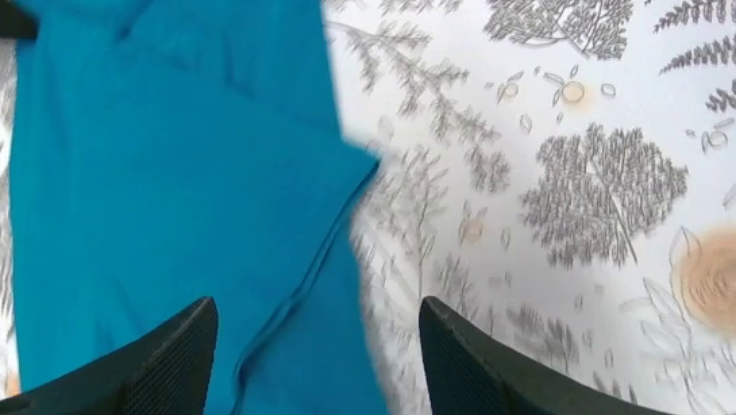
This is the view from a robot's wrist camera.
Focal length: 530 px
**Question:** Tell me whether the teal fabric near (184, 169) is left or right of the end effector.
**Answer:** left

**Question:** Tell me the distance between the camera and the teal fabric.
**Answer:** 28.5 centimetres

